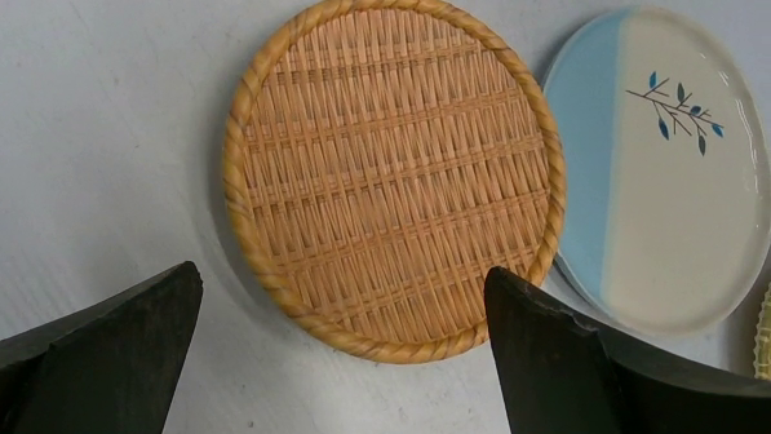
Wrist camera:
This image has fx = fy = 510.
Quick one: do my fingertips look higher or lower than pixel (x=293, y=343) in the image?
Higher.
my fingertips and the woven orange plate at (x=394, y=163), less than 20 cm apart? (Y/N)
Y.
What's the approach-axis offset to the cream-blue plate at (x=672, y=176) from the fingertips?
14.8 cm.
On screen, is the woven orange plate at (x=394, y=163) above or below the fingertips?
Above.
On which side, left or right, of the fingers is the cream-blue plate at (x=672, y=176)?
Right.
